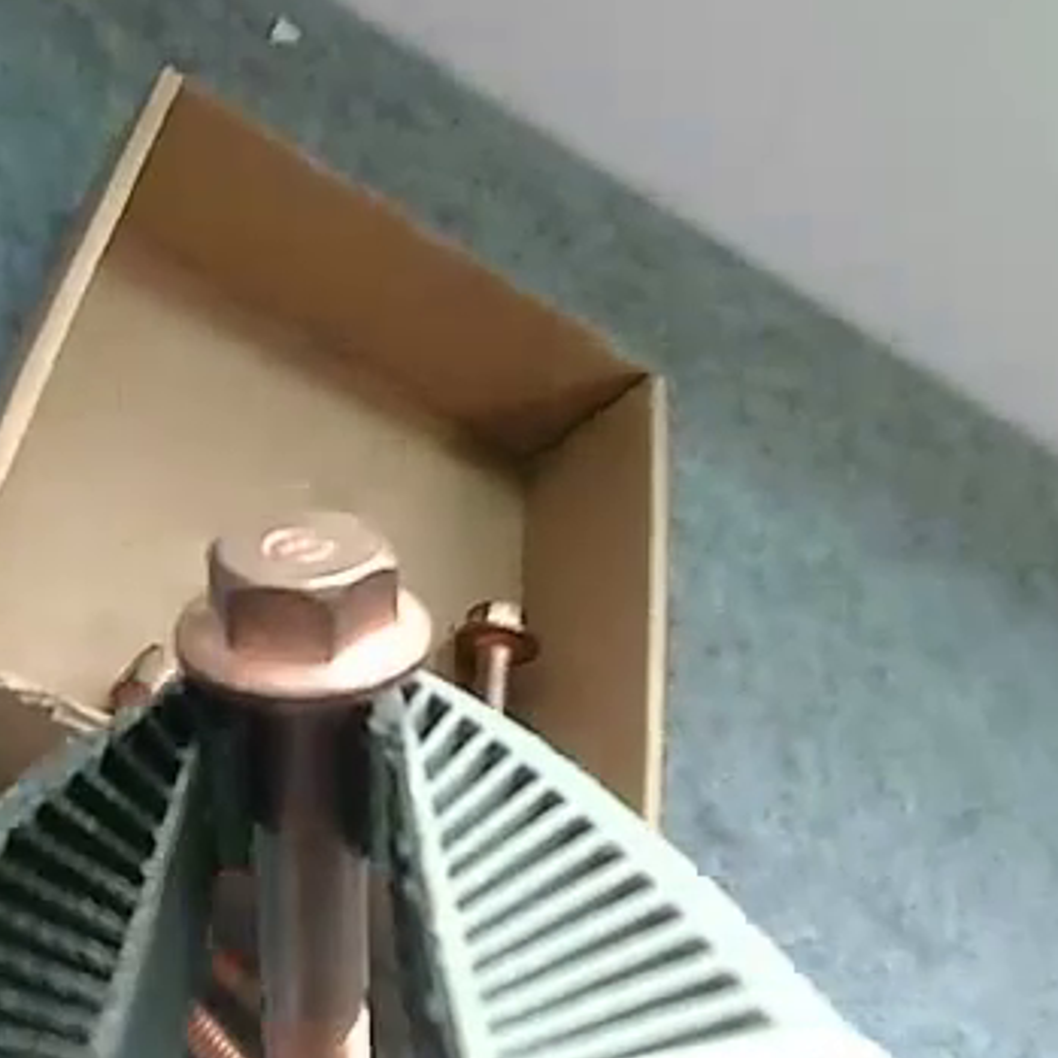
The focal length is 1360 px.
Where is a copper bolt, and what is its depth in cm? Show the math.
Location: (495, 641)
Edges: (457, 628), (520, 665)
Apparent size = sqrt((520 - 457)**2 + (665 - 628)**2) = 73 px
Real size ~ 1.9 cm
Depth = focal length * real size / apparent size = 1360 * 1.9 / 73 = 35.4 cm
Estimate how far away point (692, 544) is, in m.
0.397
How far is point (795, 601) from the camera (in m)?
0.408
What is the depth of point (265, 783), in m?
0.110
